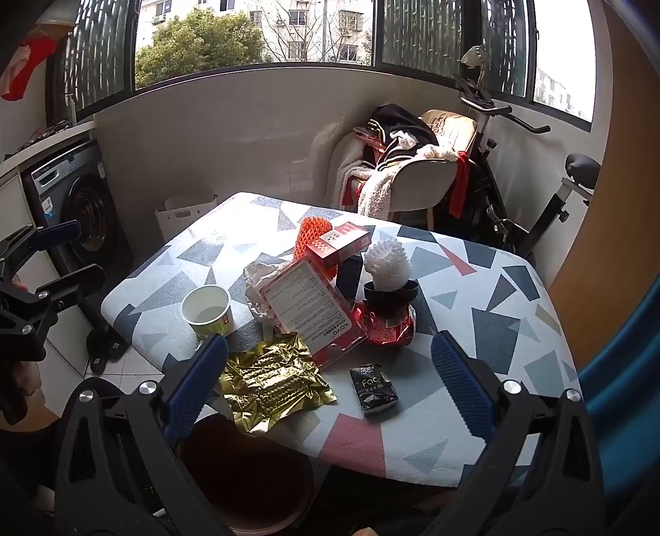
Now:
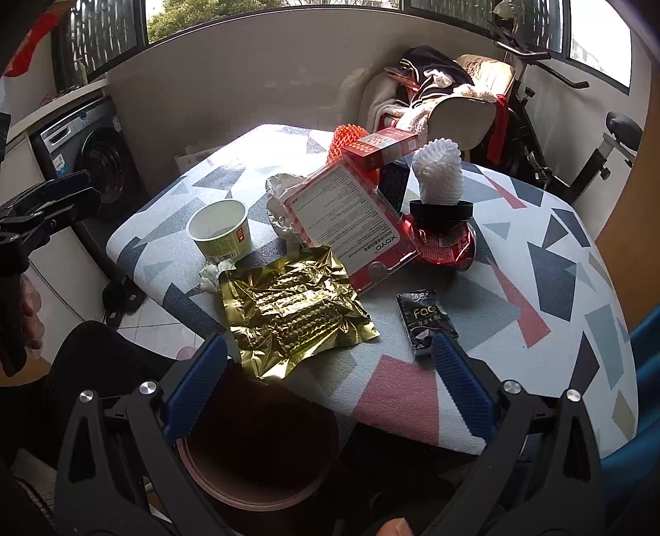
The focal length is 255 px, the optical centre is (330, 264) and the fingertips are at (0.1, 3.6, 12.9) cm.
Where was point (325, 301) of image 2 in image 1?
[294, 376]
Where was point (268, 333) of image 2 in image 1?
[253, 400]
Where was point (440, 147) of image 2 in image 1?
[387, 247]
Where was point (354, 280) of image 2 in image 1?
[316, 358]
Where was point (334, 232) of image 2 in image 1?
[300, 319]
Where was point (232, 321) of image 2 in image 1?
[225, 390]
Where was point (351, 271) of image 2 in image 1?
[314, 351]
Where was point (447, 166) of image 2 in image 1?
[391, 264]
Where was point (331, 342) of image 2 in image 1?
[300, 405]
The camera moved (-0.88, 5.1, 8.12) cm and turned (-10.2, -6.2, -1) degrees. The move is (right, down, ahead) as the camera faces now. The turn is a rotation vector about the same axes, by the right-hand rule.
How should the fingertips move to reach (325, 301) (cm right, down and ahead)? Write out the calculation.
Match in image 1: (294, 376)
Lens distortion: too large to triangulate
Depth ≈ 23.7 cm
Right of the camera = (x - centre x) × depth / focal length = (325 - 330) × 23.7 / 255 = -0.5 cm
Down from the camera = (y - centre y) × depth / focal length = (301 - 264) × 23.7 / 255 = 3.4 cm
From the fingertips = (right, down, depth) - fingertips = (-0.5, 3.4, 23.7) - (0.1, 3.6, 12.9) = (-0.6, -0.2, 10.8) cm
Is that point where the fingertips would close? no
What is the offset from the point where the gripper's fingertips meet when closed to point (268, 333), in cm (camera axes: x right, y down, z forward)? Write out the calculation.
Match in image 1: (253, 400)
Lens distortion: too large to triangulate
Depth ≈ 21.9 cm
Right of the camera ≈ -5.5 cm
Down from the camera ≈ 6.2 cm
From the fingertips = (right, down, depth) - fingertips = (-5.5, 6.2, 21.9) - (0.1, 3.6, 12.9) = (-5.6, 2.6, 9.0) cm
Is that point where the fingertips would close? no
